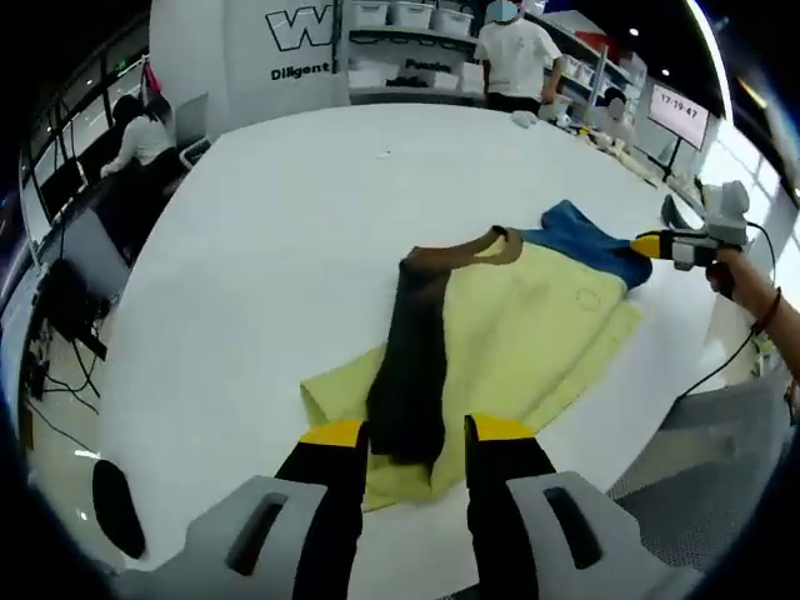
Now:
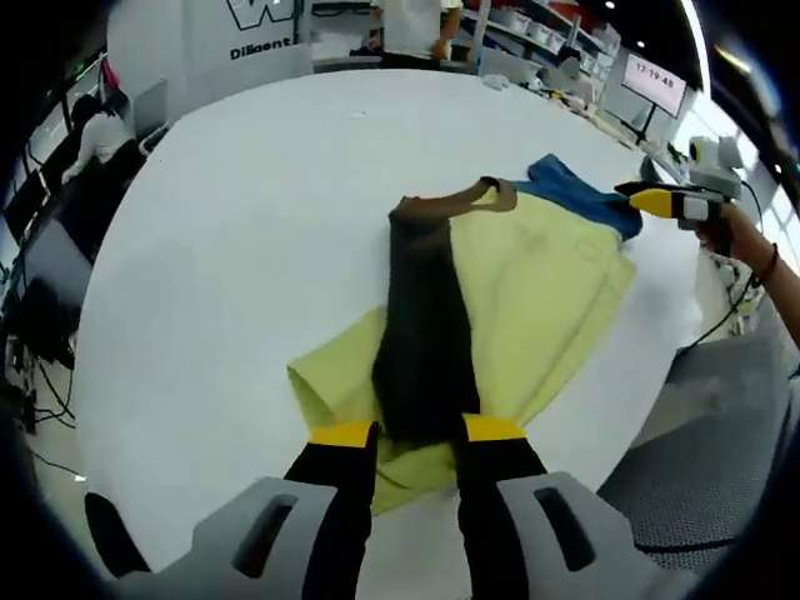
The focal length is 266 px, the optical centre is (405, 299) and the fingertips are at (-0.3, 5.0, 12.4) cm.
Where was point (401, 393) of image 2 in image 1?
[389, 417]
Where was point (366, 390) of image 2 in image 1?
[361, 411]
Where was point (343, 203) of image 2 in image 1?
[363, 245]
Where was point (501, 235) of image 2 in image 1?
[499, 287]
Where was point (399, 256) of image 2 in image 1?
[402, 302]
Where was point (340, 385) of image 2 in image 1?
[341, 405]
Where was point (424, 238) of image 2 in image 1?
[424, 287]
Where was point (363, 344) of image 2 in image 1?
[364, 374]
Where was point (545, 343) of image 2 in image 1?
[528, 385]
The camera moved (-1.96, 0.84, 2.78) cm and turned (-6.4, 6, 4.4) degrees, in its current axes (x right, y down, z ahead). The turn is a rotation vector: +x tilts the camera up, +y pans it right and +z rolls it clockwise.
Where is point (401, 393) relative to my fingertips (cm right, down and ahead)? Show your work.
In image 1: (389, 417)
Lens distortion: small
Corrected for the turn = (389, 417) rotated by (6.4, -6, -4.4) degrees = (370, 386)
Parallax in x = 370 - 401 = -31 px
Pixels from centre = 370 - 405 = -35 px
Depth = (focal length × move right - pixels from centre × move ahead) / parallax = (266 × (-1.96) - (-35) × 2.78) / (-31) = (-521.36 - (-97.3)) / (-31) = -424.06 / (-31) = 13.7 cm
Right of the camera ≈ -0.2 cm
Down from the camera ≈ 5.1 cm
Offset = (right, down, depth) - fingertips = (-0.2, 5.1, 13.7) - (-0.3, 5.0, 12.4) = (0.1, 0.1, 1.3) cm
Between the fingers? maybe
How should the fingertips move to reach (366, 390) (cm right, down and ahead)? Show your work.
In image 1: (361, 411)
Lens distortion: small
Corrected for the turn = (361, 411) rotated by (6.4, -6, -4.4) degrees = (342, 383)
Parallax in x = 342 - 366 = -24 px
Pixels from centre = 342 - 405 = -63 px
Depth = (focal length × move right - pixels from centre × move ahead) / parallax = (266 × (-1.96) - (-63) × 2.78) / (-24) = (-521.36 - (-175.14)) / (-24) = -346.22 / (-24) = 14.4 cm
Right of the camera ≈ -2.2 cm
Down from the camera ≈ 5.2 cm
Offset = (right, down, depth) - fingertips = (-2.2, 5.2, 14.4) - (-0.3, 5.0, 12.4) = (-1.9, 0.2, 2.0) cm
Between the fingers? no
